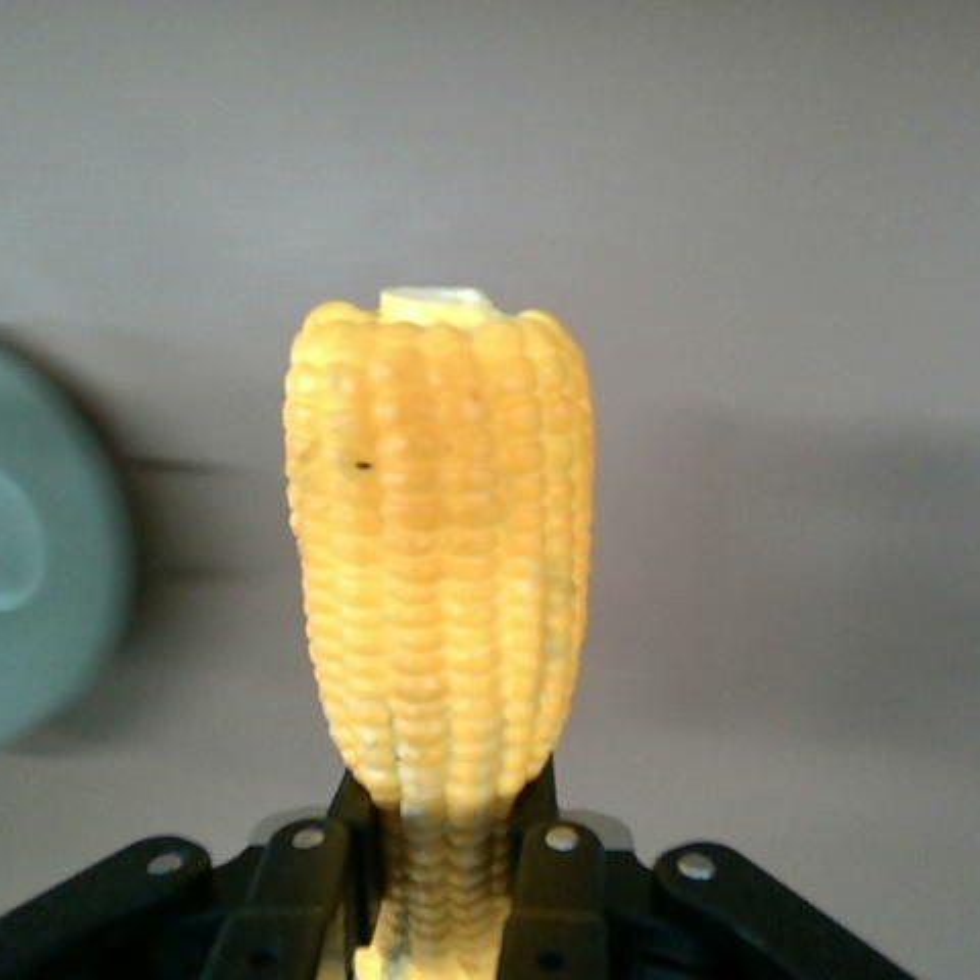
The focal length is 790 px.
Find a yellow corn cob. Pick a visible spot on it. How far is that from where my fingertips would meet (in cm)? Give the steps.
Where the fingertips would meet: pixel (459, 780), depth ≈ 16.4 cm
Yellow corn cob: pixel (435, 409), depth ≈ 10.1 cm
Forward = object depth - fingertip depth = 10.1 - 16.4 = -6.3 cm
Right of the fingertips ≈ 0.1 cm
Down from the fingertips ≈ -7.0 cm
Total distance = sqrt(forward^2 + right^2 + down^2) = sqrt((-6.3)^2 + 0.1^2 + (-7.0)^2) = 9.4 cm
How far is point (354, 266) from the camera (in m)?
0.409
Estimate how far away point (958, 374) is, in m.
0.369
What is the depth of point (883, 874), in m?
0.432
